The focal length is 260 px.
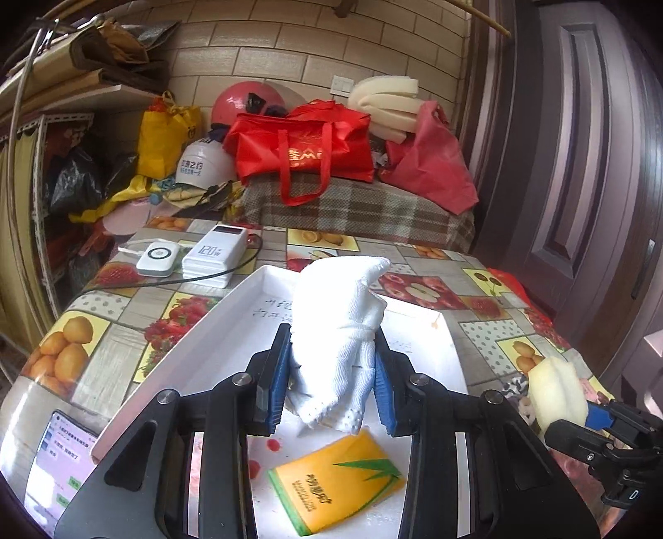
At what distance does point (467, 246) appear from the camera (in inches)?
30.64

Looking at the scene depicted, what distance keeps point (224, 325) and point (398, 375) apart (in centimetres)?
21.5

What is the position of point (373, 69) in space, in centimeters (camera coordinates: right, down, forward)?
(18.0, -81.3, 78.1)

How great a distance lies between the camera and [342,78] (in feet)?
2.580

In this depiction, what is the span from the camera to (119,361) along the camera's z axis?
17.4 cm

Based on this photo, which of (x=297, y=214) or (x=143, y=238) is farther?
(x=297, y=214)

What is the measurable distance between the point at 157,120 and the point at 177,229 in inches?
15.77

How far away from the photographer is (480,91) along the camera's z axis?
675 mm

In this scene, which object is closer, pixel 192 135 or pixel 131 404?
pixel 131 404

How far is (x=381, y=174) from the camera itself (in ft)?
2.585

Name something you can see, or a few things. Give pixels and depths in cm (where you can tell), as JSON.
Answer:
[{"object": "white knitted cloth", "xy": [340, 324], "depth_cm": 9.5}, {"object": "phone", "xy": [58, 464]}, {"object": "yellow tissue pack", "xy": [336, 485], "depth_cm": 10.7}, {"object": "white box", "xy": [232, 332], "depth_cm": 25.8}]

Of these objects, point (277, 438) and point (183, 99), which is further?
point (183, 99)

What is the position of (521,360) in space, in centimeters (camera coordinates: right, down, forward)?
(30.5, 14.1, 30.1)

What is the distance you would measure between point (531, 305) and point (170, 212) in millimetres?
1176

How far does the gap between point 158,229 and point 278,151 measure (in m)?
0.342

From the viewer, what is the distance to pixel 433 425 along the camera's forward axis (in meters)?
0.055

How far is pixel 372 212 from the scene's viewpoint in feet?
2.313

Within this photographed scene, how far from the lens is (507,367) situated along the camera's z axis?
0.285 m
